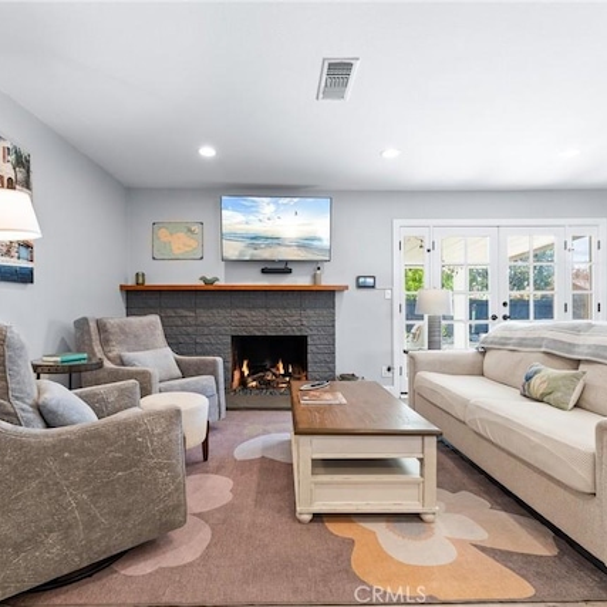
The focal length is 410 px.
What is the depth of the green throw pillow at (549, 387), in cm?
222.9
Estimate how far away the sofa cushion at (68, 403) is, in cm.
146.3
